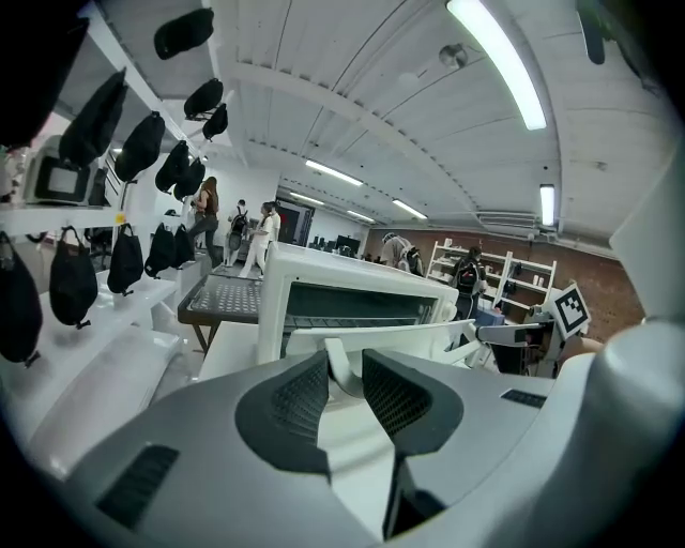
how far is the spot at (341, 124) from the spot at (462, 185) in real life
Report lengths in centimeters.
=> 246.3 cm.
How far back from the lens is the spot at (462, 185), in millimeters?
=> 2494 mm.
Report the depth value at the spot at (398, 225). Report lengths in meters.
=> 5.138 m.
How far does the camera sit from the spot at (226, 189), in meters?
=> 3.333 m.
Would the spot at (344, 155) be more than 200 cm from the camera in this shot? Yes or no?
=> Yes.
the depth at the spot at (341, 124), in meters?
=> 1.906 m.
